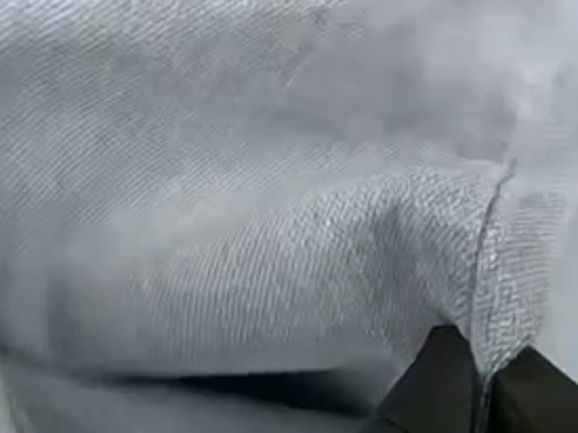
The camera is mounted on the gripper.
(1) The surface at 566,276 or the surface at 484,377, which one's closer?
a. the surface at 566,276
b. the surface at 484,377
Solution: b
(2) Of the surface at 442,345 and the surface at 452,404, which one is farther from the camera?
a. the surface at 452,404
b. the surface at 442,345
Solution: b
(3) Give the depth of the surface at 503,343 relative to the camera.
a. 3.5 in
b. 1.7 in
Solution: a
